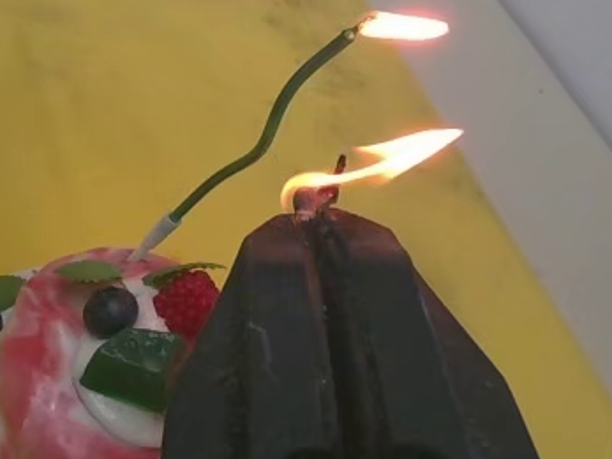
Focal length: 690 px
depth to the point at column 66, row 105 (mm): 338
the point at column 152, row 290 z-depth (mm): 201
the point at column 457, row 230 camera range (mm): 450
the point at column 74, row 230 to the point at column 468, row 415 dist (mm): 260
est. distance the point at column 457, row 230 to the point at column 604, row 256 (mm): 165
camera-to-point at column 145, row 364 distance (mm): 181
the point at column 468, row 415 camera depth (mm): 66
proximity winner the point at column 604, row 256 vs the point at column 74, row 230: point at column 74, row 230
